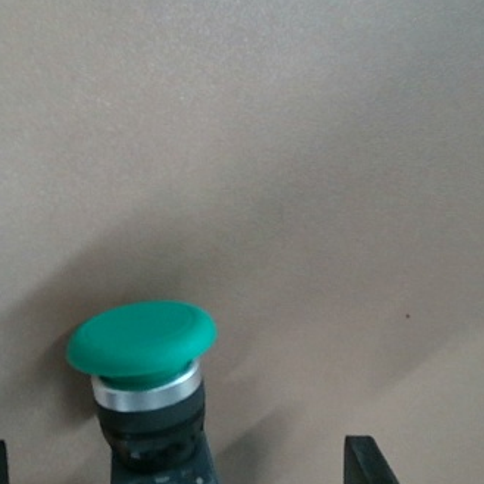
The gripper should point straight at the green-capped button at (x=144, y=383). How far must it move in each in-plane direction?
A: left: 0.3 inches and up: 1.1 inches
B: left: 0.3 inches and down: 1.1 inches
A
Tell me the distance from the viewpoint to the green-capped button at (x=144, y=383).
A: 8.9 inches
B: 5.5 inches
B
